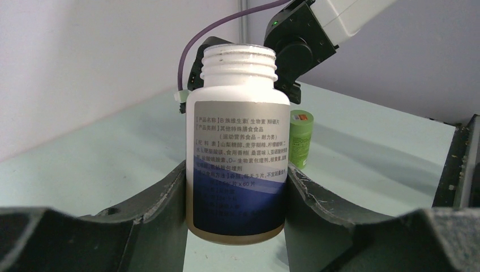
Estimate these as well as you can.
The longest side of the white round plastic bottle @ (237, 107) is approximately 0.08 m.
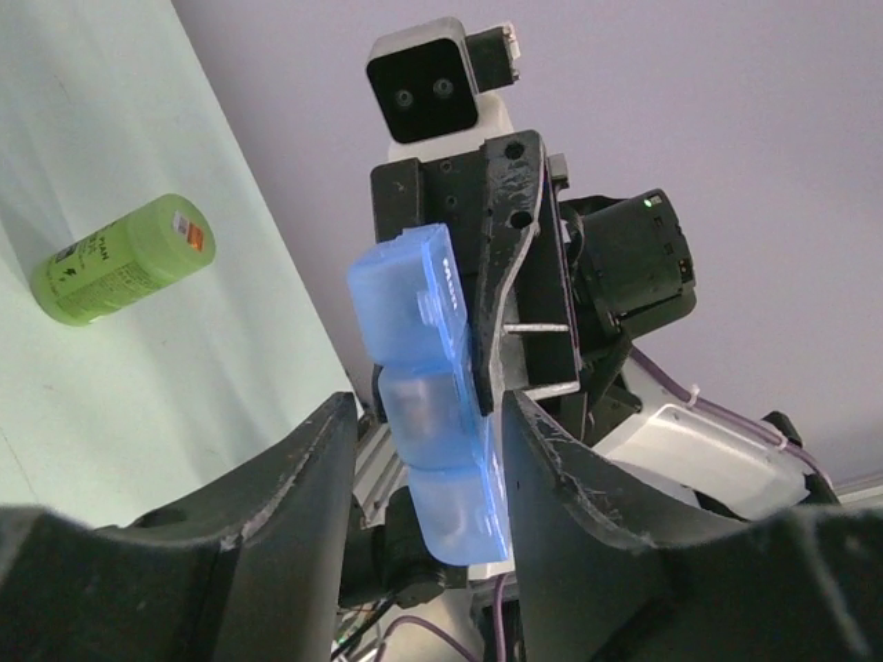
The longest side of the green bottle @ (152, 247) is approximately 0.12 m.
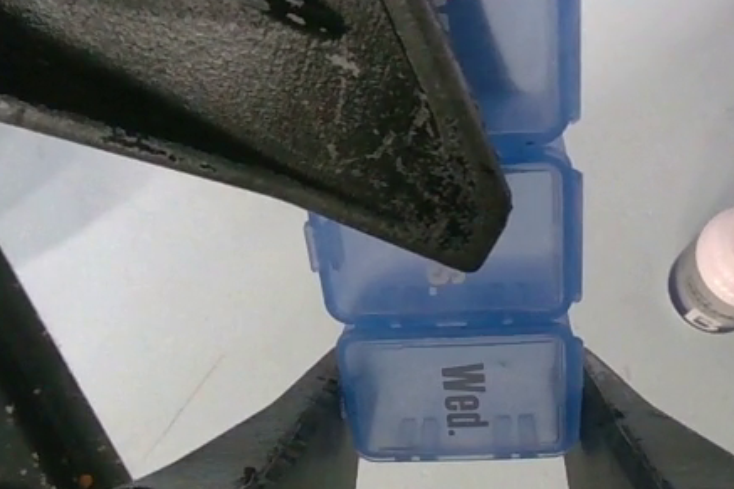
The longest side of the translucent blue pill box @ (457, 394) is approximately 0.04 m.
